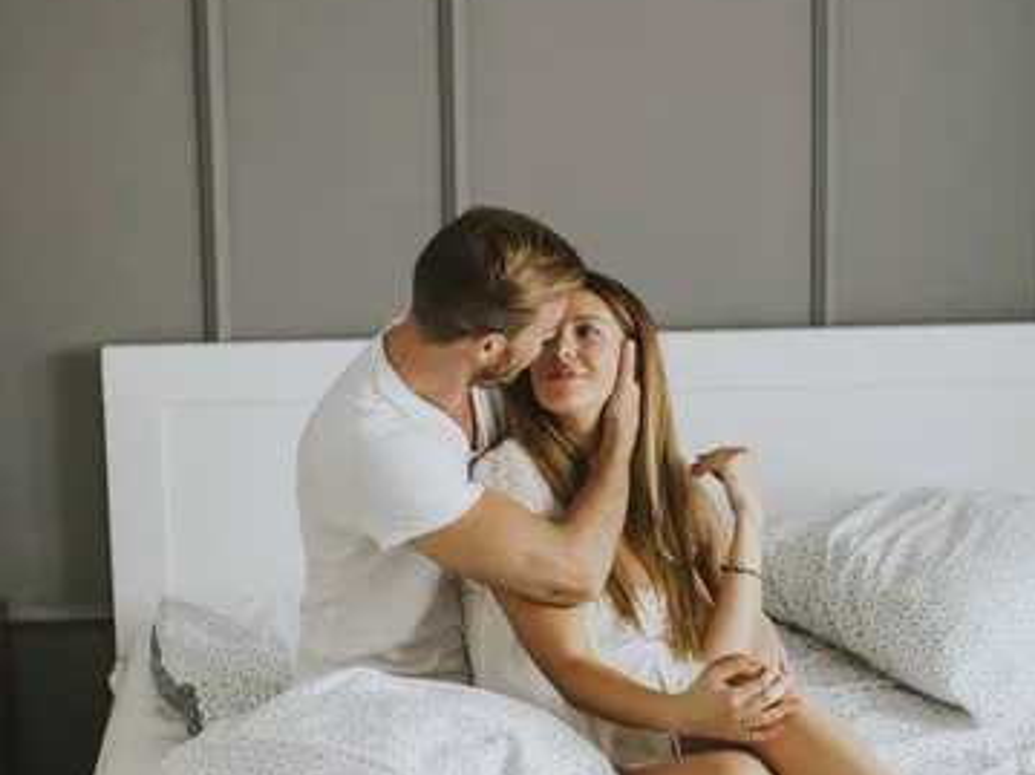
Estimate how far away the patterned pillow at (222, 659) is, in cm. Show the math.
Edges: (150, 667), (294, 667)
Real size ≈ 20.7 cm
Size in pixels = 294 − 150 = 144 px
Focal length ≈ 1920 px
Depth = focal length × real size / size in pixels = 1920 × 20.7 / 144 = 276.0 cm
